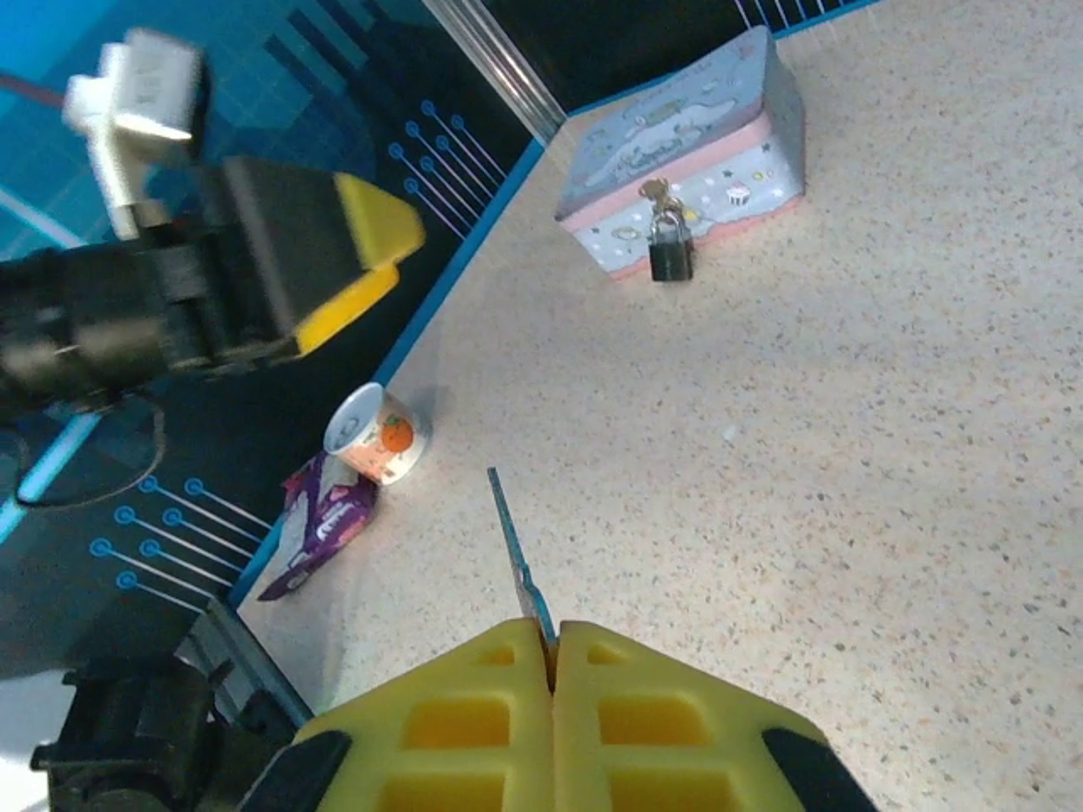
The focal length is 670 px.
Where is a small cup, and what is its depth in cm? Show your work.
Location: (374, 432)
Endpoints: (352, 466), (402, 404)
Apparent span = √((402 - 352)² + (466 - 404)²) = 80 px
Real span ≈ 6.9 cm
Depth = focal length × real span / apparent span = 670 × 6.9 / 80 = 57.8 cm
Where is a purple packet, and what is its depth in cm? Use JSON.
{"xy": [335, 516], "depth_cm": 57.8}
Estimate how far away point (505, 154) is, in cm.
90.2
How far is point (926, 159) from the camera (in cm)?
40.7
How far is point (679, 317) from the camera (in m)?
0.476
